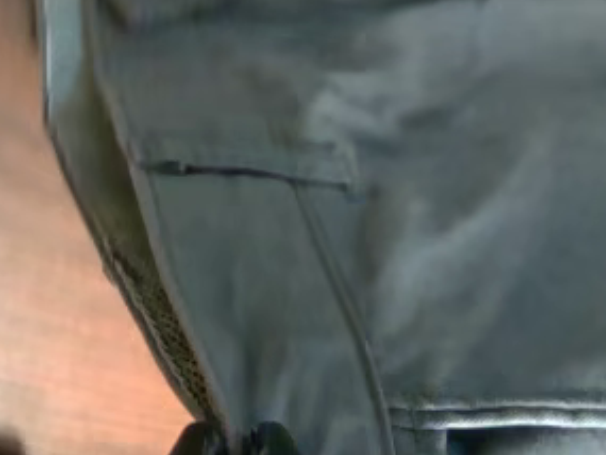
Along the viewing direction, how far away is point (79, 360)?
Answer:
Roughly 10.4 inches from the viewpoint.
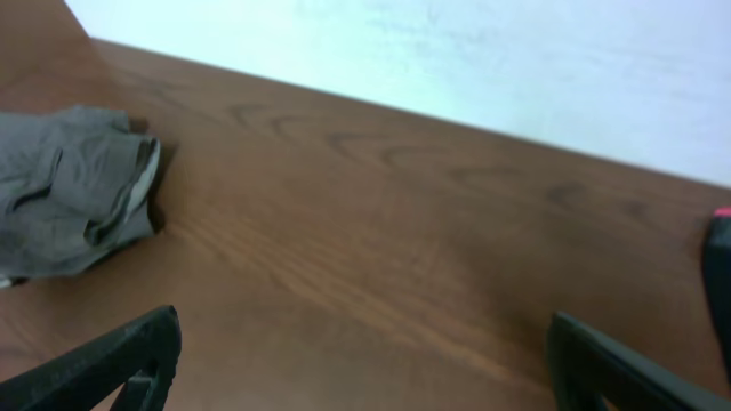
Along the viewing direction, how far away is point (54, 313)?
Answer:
Roughly 17.7 inches from the viewpoint.
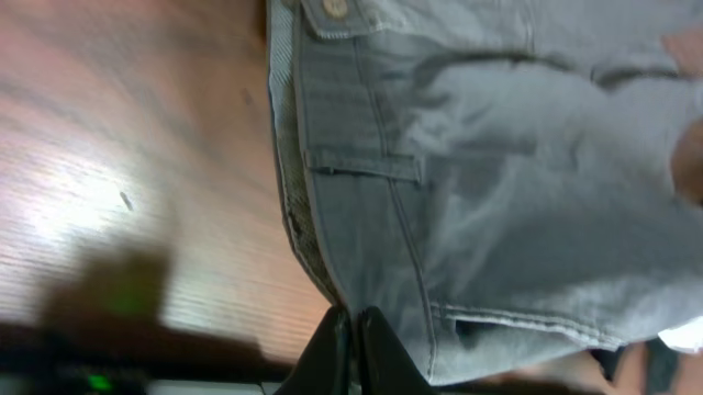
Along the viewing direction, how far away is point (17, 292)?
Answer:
Roughly 7.6 inches from the viewpoint.
